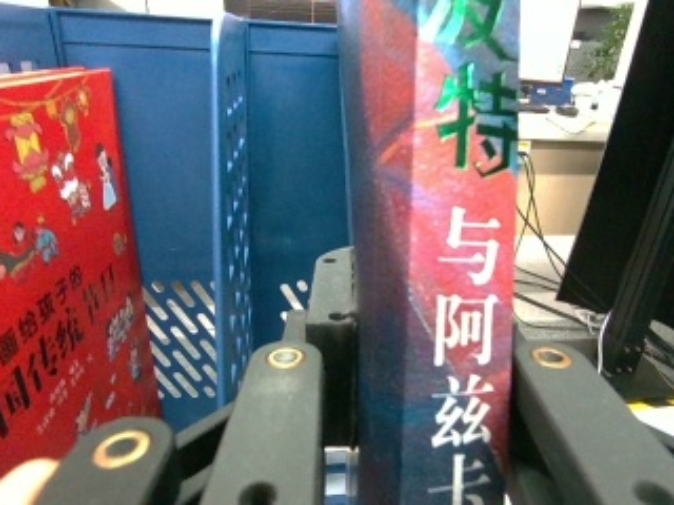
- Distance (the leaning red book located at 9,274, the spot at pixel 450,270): 0.140 metres.
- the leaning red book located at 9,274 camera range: 0.143 metres.
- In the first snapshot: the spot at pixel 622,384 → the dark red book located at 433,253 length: 1.554 metres.
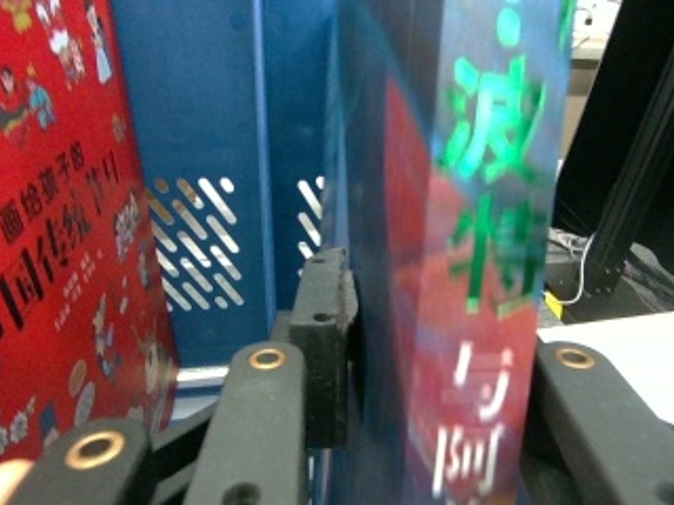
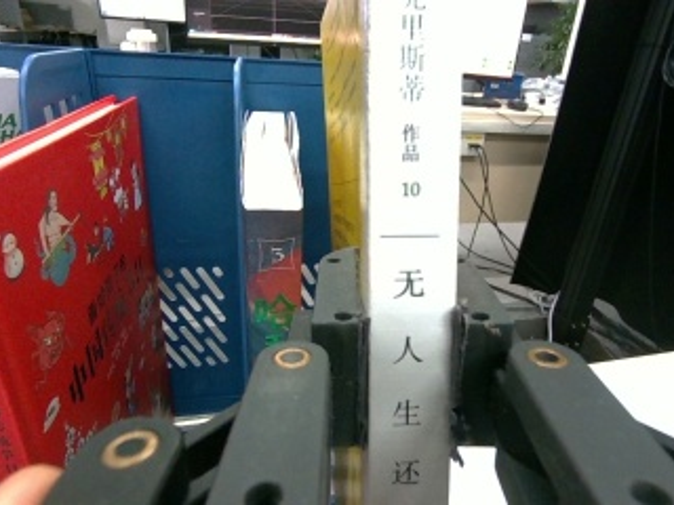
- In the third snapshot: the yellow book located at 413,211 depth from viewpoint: 0.080 metres.
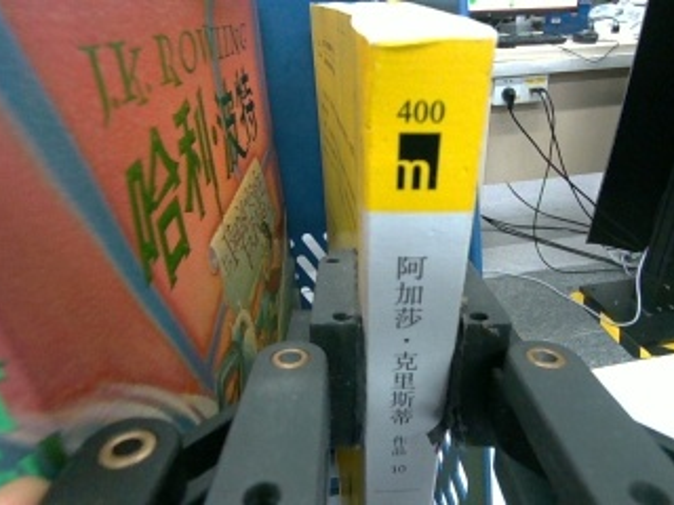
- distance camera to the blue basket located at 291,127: 0.203 metres.
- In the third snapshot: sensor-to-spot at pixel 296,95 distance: 0.280 metres.
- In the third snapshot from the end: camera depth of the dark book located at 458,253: 0.059 metres.
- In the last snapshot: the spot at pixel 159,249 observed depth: 0.063 metres.
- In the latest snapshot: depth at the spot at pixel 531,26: 1.586 metres.
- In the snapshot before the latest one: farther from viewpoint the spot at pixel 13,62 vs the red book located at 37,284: The spot at pixel 13,62.
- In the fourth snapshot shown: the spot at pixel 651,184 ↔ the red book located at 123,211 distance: 1.499 metres.
